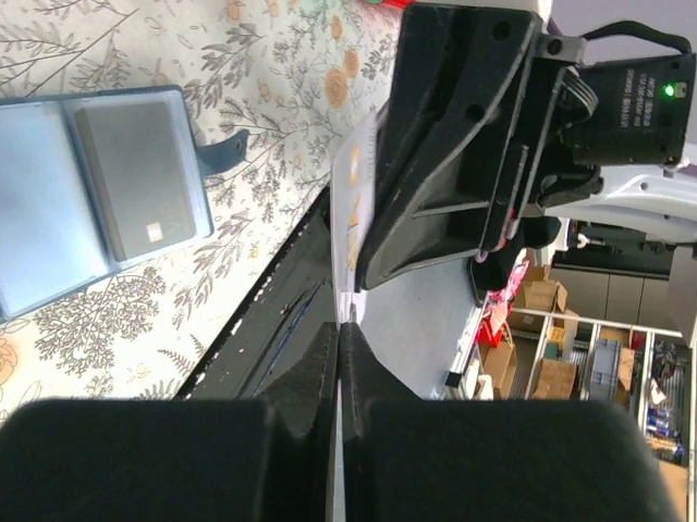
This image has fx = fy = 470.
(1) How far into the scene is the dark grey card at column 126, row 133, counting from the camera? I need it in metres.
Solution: It's roughly 0.263 metres from the lens.
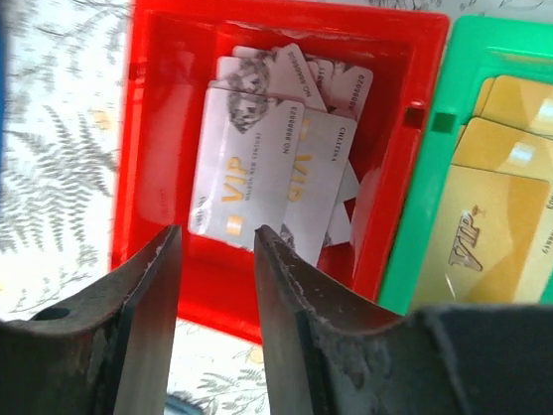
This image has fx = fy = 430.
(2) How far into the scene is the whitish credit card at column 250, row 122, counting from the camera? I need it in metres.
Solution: It's roughly 0.234 metres from the lens.
